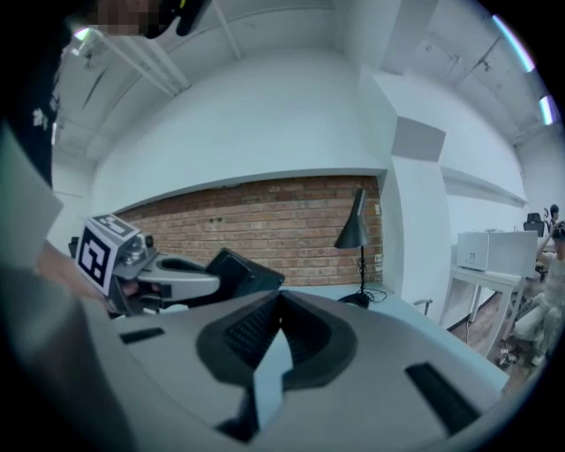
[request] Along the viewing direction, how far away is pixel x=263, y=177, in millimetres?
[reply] Close to 730 millimetres.
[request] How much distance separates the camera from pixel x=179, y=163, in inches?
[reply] 30 inches, roughly.
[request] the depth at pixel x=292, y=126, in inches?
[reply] 26 inches from the camera.
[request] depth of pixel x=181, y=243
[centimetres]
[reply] 89 centimetres, roughly.
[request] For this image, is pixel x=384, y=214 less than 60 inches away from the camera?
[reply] yes
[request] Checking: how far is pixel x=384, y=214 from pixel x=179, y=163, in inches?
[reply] roughly 56 inches
